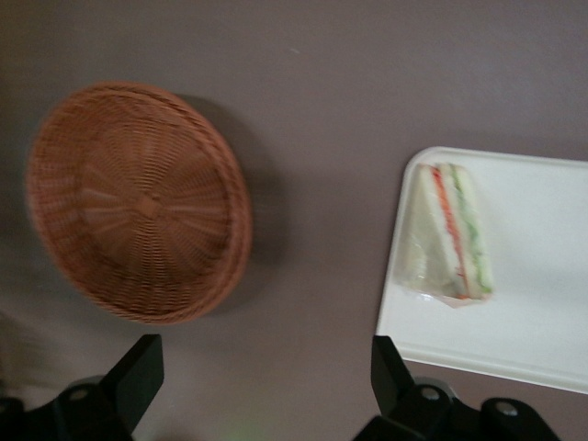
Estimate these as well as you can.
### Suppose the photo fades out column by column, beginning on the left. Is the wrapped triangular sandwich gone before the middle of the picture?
no

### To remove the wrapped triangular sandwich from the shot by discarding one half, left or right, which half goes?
right

